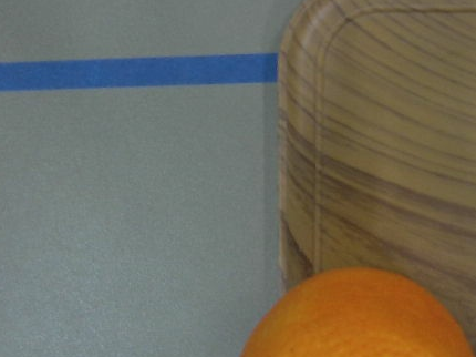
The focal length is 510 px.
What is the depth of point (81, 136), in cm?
17.8
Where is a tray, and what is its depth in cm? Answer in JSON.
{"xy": [469, 111], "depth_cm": 15.9}
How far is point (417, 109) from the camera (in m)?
0.16
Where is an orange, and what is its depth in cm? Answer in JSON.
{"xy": [349, 324], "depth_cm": 12.9}
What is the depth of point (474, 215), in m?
0.16
